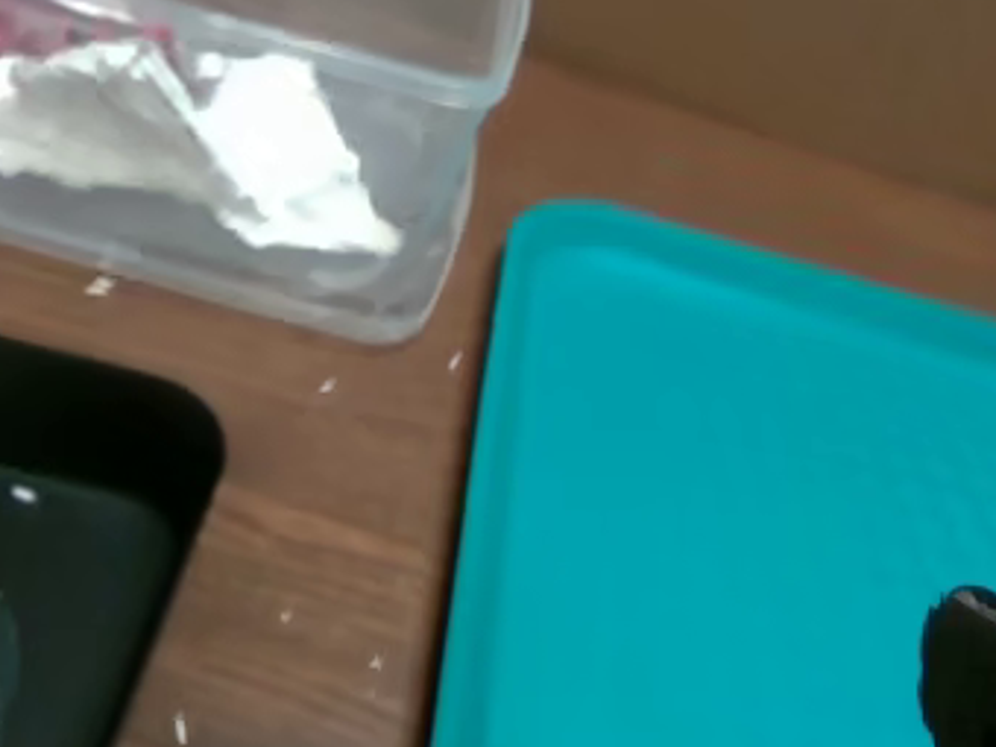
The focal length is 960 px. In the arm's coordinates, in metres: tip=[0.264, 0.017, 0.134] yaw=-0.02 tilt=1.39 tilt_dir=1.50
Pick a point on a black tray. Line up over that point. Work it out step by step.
Black tray: pixel (83, 432)
Where the gripper would land: below the image
Error right in the image ≈ -0.074 m
Error up in the image ≈ 0.125 m
Image right, in the arm's axes = (cos(yaw), sin(yaw)) = (cos(-0.02), sin(-0.02)) = (1.000, -0.020)
Image up, in the arm's axes = (-sin(yaw), cos(yaw)) = (0.020, 1.000)
Move = error right · image right + error up · image up = -0.074 · (1.000, -0.020) + 0.125 · (0.020, 1.000) = (-0.071, 0.126) m
New position = tip + move = (0.264, 0.017) + (-0.071, 0.126) = (0.193, 0.143) m
Length of the move = √((-0.071)² + 0.126²) = 0.145 m
Already lined up (within 0.02 m)? 0.145 ≥ 0.02, so no
